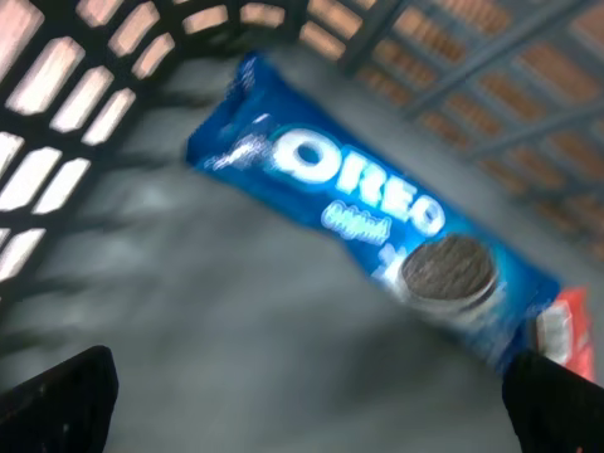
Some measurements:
- Under 90 mm from my fingertips to the red snack packet? Write 1 for yes and 0 for no.
= 0
